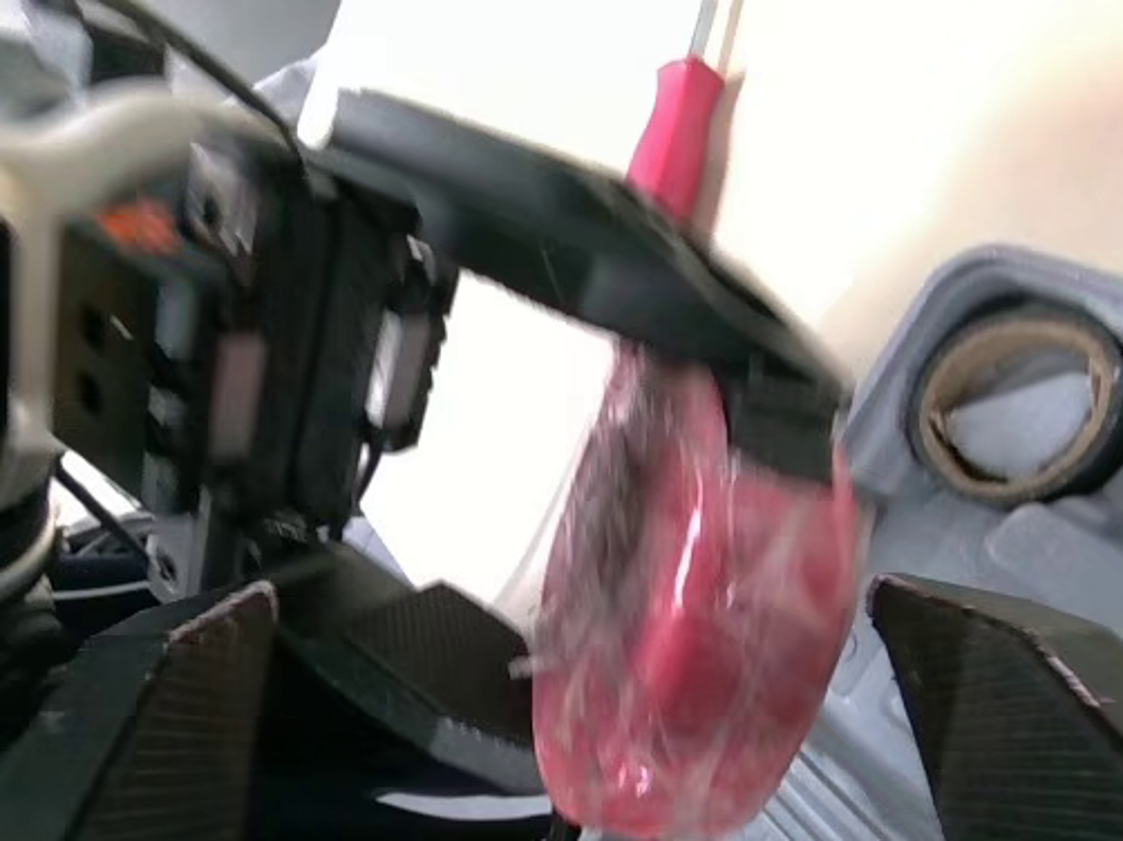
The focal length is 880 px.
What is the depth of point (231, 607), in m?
0.090
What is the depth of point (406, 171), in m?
0.103
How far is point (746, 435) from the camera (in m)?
0.086
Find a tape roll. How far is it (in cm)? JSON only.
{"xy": [1021, 403], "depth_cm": 18.4}
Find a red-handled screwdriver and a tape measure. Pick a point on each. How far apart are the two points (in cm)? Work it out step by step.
Red-handled screwdriver: at (685, 115), depth ≈ 27.3 cm
Tape measure: at (685, 607), depth ≈ 8.4 cm
Gap in the image plane ≈ 14.5 cm
Depth gap = 27.3 − 8.4 = 18.9 cm
Distance = √(gap in the image plane² + depth gap²) = √(14.5² + 18.9²) = 23.8 cm
